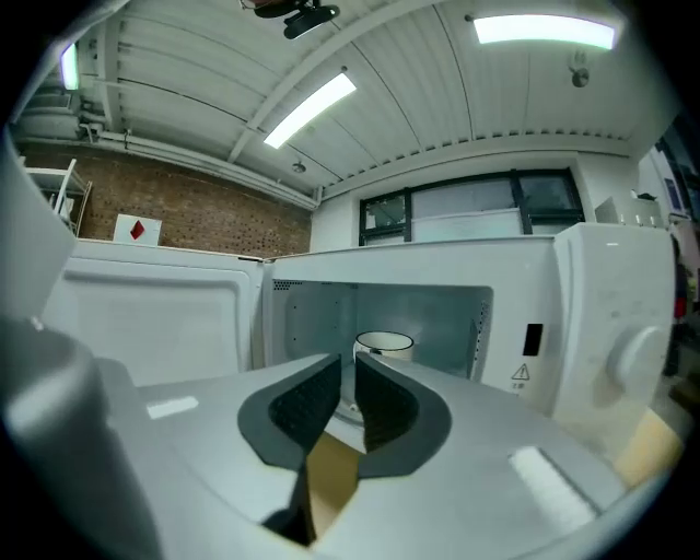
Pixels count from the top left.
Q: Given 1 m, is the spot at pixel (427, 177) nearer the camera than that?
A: No.
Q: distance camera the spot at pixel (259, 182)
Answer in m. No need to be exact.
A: About 2.4 m.
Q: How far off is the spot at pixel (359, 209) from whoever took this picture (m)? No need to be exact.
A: About 3.0 m.
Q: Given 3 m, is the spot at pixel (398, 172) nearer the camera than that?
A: Yes.
